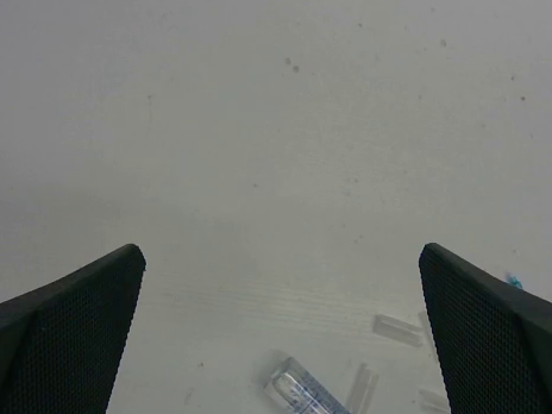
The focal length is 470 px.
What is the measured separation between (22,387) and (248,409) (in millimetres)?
291

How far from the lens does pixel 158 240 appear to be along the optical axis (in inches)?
14.94

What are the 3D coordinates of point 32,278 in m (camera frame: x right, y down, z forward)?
(-0.181, 0.054, 0.354)

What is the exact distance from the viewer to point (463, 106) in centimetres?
48.1

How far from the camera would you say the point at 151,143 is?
1.330 feet

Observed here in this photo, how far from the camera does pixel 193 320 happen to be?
364 millimetres

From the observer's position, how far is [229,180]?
1.336 feet

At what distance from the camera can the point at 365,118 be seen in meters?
0.454

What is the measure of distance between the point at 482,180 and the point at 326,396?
0.865 ft

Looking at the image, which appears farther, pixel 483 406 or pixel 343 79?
pixel 343 79

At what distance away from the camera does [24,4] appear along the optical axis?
0.426 metres

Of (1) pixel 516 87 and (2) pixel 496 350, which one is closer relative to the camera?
(2) pixel 496 350

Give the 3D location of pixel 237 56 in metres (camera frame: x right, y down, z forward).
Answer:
(-0.037, -0.146, 0.450)

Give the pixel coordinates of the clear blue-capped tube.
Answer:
(318,411)

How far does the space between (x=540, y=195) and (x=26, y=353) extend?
0.494 metres

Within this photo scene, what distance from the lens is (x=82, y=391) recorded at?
10.9 centimetres

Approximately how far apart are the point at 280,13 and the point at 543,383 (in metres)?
0.463

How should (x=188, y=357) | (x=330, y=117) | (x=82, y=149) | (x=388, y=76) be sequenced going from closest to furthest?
(x=188, y=357)
(x=82, y=149)
(x=330, y=117)
(x=388, y=76)
